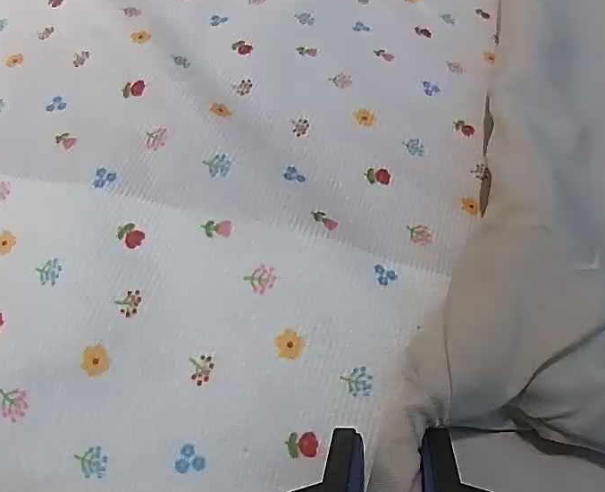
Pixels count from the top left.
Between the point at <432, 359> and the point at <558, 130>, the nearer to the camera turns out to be the point at <432, 359>.
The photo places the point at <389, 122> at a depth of 7.2 inches.
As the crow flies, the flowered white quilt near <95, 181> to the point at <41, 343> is 2.0 inches.
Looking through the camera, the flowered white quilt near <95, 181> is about 5.9 inches away.
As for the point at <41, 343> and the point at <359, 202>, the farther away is the point at <359, 202>.
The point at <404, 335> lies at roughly 5.6 inches from the camera.
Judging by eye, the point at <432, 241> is 6.3 inches from the camera.
